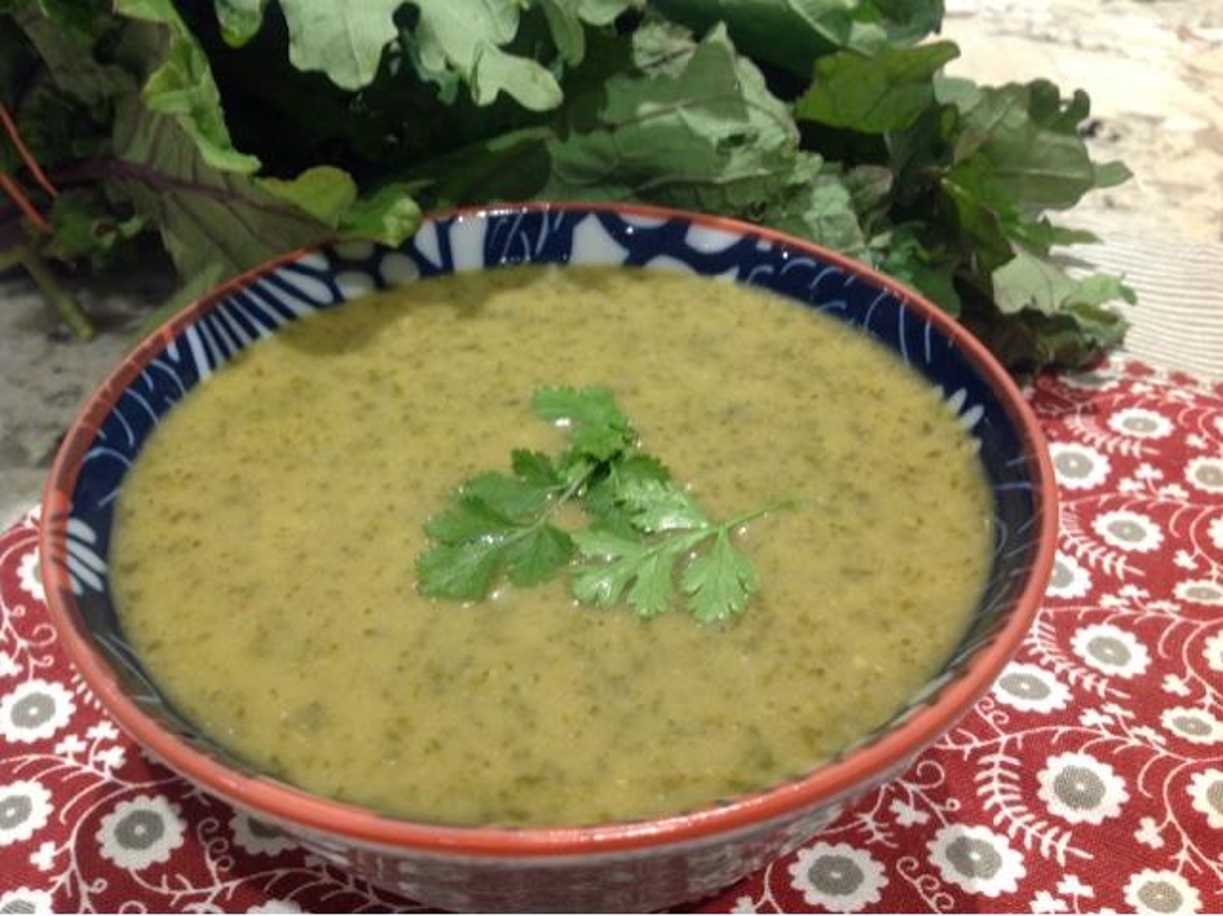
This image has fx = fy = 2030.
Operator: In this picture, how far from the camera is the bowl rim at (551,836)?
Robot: 25.3 cm.
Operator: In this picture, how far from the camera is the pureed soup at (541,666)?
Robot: 29.1 cm.
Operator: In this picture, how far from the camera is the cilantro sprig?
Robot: 31.0 cm.
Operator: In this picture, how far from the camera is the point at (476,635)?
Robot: 29.5 cm.
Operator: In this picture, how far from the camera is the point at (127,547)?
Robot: 31.5 cm.
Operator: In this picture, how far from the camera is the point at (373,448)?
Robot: 33.2 cm.
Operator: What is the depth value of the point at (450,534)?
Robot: 30.7 cm.
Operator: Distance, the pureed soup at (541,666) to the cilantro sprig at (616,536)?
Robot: 2.8 cm.
